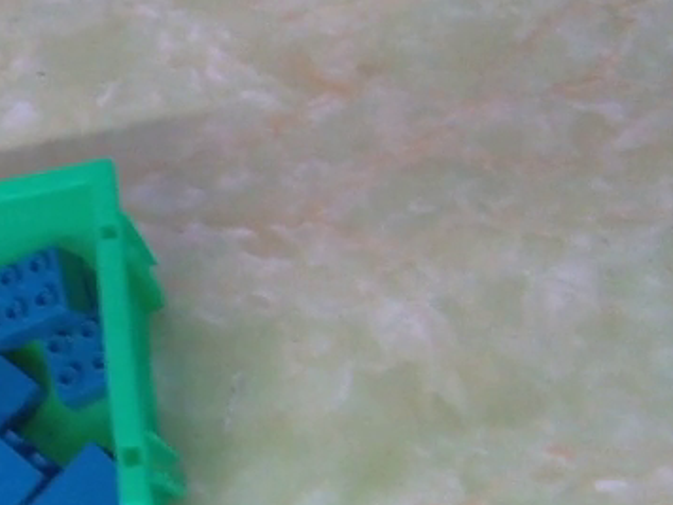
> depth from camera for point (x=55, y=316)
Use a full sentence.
Measured from the camera, point (x=55, y=316) is 0.308 m away.
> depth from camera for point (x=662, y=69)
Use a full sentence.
Measured from the camera, point (x=662, y=69) is 0.402 m away.
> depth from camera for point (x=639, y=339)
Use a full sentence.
Measured from the camera, point (x=639, y=339) is 0.341 m away.
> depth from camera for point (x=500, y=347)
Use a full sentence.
Measured from the camera, point (x=500, y=347) is 0.342 m away.
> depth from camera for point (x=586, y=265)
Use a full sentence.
Measured from the camera, point (x=586, y=265) is 0.357 m away.
